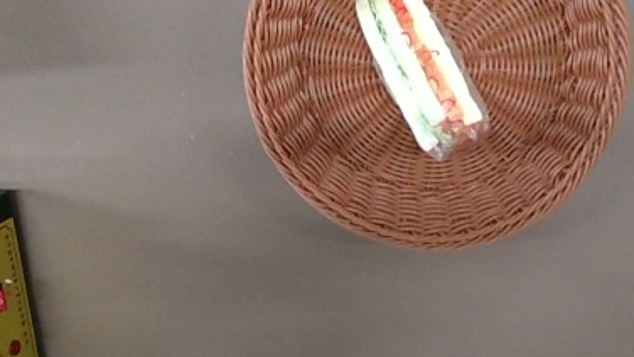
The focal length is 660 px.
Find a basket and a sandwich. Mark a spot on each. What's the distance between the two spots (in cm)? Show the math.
Basket: pixel (533, 135), depth ≈ 55.2 cm
Sandwich: pixel (420, 63), depth ≈ 45.9 cm
Offset across the image ≈ 10.7 cm
Depth offset = 55.2 − 45.9 = 9.3 cm
Distance = √(offset across the image² + depth offset²) = √(10.7² + 9.3²) = 14.2 cm
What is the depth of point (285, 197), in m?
0.589
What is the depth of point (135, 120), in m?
0.573
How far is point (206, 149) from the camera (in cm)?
57.8
